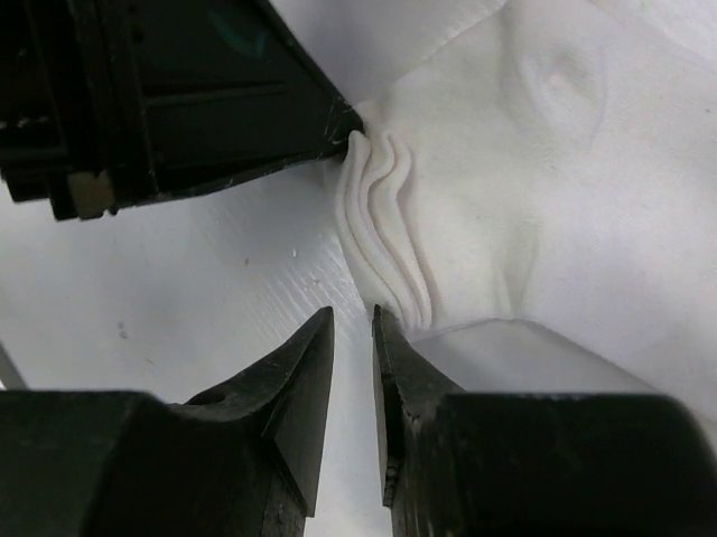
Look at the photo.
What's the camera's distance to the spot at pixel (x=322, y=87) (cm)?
14 cm
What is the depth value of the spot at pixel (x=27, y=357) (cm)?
25 cm
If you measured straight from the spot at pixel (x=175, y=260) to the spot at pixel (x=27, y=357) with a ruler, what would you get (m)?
0.13 m
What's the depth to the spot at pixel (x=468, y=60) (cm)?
15 cm
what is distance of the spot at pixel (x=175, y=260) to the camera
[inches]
8 in
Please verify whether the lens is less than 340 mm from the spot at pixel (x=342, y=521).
Yes
